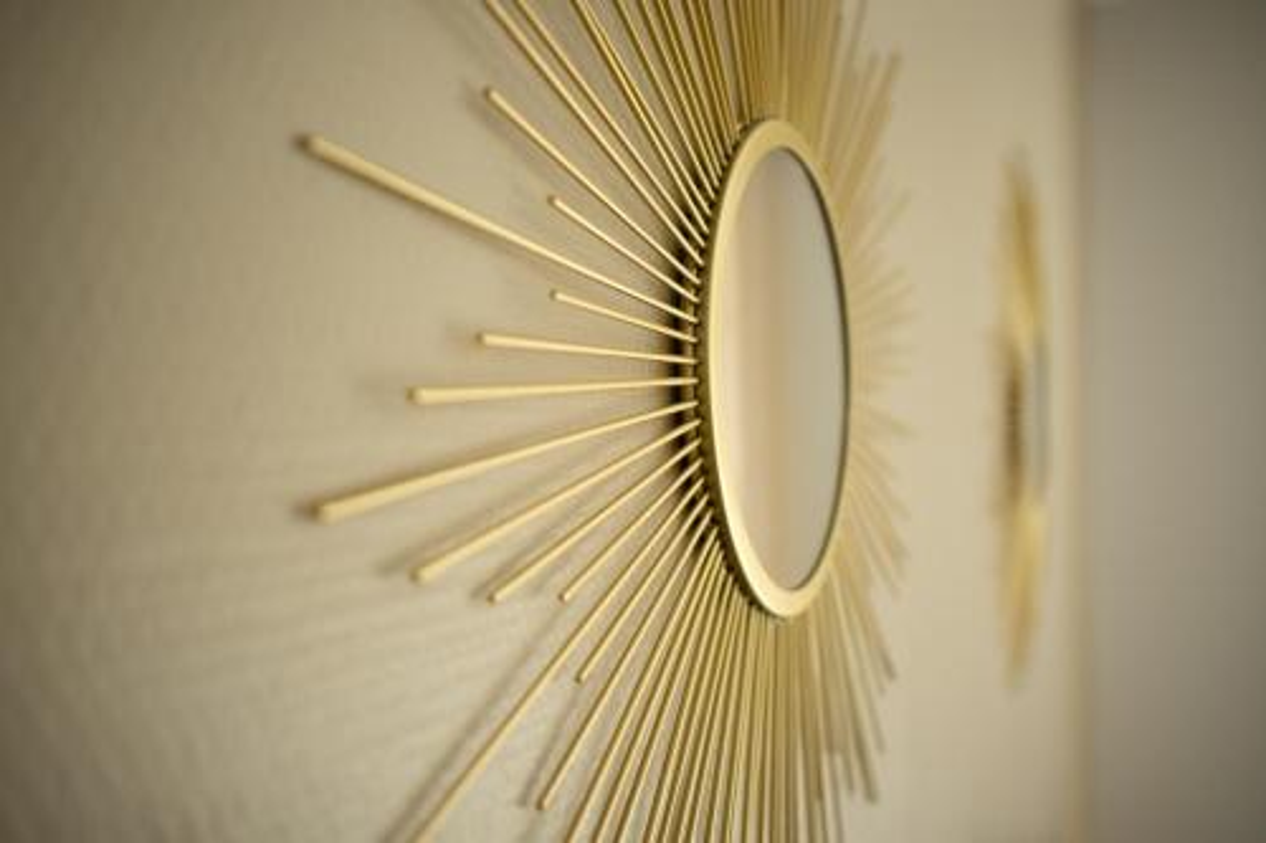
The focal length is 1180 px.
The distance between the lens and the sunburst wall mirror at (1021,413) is 151.0 centimeters.
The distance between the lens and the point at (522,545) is 49.9 centimeters.
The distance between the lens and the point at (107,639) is 37.9 centimeters.
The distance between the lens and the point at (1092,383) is 214.2 centimeters.
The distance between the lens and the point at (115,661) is 38.0 centimeters.
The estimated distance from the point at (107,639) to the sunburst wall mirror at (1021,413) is 131.5 centimeters.
